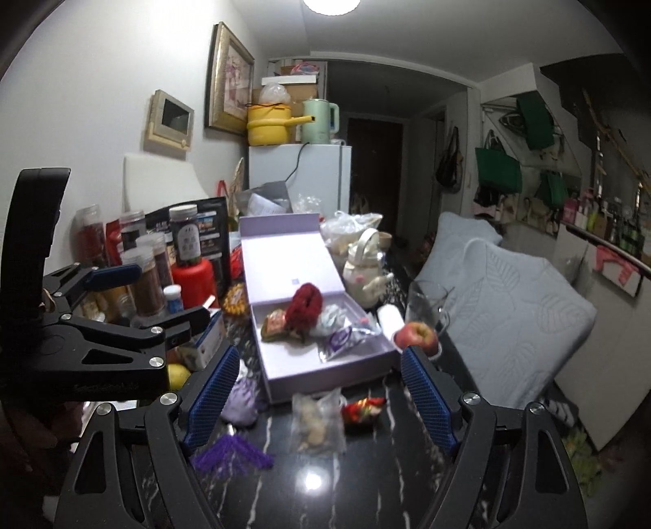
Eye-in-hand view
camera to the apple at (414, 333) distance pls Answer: Around 40.4 centimeters.
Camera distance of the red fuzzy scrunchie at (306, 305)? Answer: Its depth is about 49.2 centimeters.
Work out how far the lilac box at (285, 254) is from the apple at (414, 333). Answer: Roughly 37.4 centimeters in a straight line.
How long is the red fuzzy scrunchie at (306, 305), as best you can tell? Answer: 10.0 centimeters, roughly.
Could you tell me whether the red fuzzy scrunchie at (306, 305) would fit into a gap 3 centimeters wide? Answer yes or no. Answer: no
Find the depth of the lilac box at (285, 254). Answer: Depth: 63.3 centimeters.
